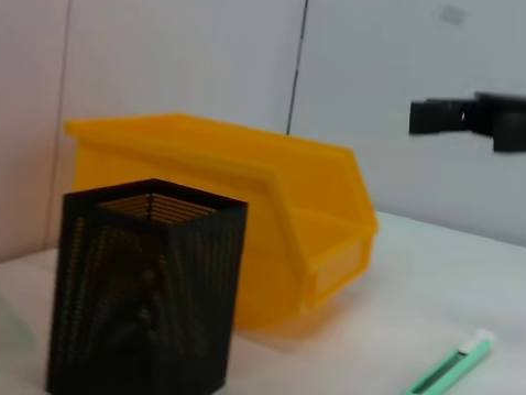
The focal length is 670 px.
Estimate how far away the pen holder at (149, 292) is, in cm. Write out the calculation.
Physical size: about 9.5 cm
Edge pixels: (56, 282), (235, 300)
Size in the image = sqrt((235 - 56)^2 + (300 - 282)^2) = 180 px
Depth = focal length * physical size / size in the image = 670 * 9.5 / 180 = 35.4 cm
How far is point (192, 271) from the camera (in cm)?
34.0
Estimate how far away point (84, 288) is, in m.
0.342
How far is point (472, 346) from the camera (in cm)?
47.0
